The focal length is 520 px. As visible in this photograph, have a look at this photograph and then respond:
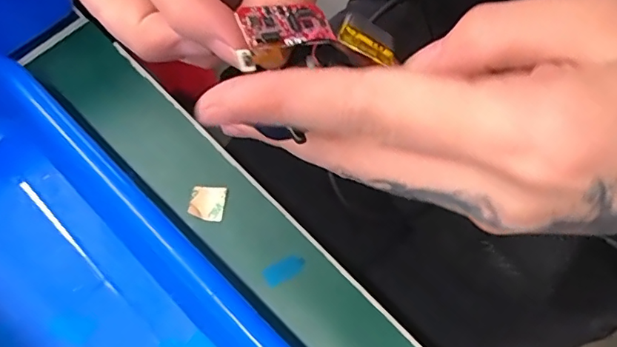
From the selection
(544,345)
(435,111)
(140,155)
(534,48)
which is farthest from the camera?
(544,345)

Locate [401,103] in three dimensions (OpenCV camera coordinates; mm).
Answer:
(22, -16, 121)

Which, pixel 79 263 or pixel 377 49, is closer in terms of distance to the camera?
pixel 377 49

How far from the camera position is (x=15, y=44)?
26.9cm

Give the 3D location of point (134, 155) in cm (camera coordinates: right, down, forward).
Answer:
(-8.2, -0.9, 25.7)

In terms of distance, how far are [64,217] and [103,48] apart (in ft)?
0.30

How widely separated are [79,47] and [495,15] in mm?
217

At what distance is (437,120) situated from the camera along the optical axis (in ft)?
0.39

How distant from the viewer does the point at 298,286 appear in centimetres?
22.1

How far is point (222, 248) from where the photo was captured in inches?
8.94

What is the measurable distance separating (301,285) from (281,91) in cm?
11.3

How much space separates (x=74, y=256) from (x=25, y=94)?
0.08m

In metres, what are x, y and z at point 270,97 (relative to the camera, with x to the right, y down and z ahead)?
(-0.009, -0.019, 0.130)

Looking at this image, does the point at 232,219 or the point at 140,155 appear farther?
the point at 140,155

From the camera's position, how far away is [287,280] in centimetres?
22.1

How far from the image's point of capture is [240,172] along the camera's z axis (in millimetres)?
240

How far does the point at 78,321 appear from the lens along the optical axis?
0.710 feet

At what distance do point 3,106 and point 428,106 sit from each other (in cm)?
21.3

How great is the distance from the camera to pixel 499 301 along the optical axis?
36.4 centimetres

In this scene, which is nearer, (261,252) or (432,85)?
(432,85)

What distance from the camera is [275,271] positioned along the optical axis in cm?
22.2

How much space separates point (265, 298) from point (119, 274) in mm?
60

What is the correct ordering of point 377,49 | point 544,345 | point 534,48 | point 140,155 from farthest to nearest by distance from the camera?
point 544,345 > point 140,155 > point 377,49 > point 534,48
